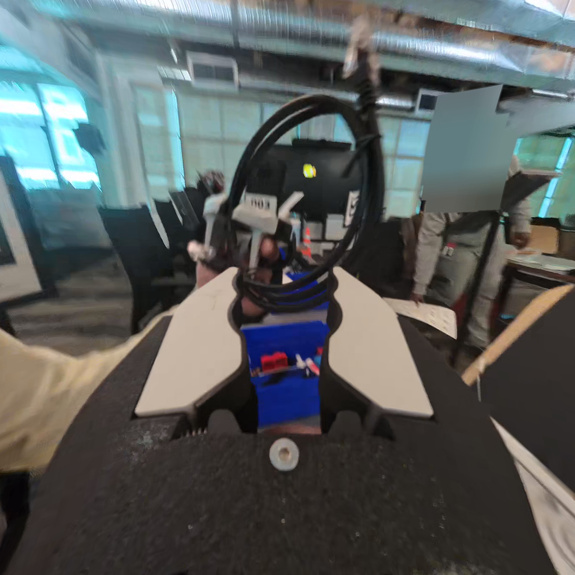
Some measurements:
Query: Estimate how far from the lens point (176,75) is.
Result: 3.591 m
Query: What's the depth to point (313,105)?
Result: 0.135 m
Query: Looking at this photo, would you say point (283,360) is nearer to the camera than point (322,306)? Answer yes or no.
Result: yes
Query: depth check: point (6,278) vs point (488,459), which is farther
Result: point (6,278)
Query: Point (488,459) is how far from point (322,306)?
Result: 0.951 m
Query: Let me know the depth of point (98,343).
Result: 1.881 m
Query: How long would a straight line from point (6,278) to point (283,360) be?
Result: 0.627 m
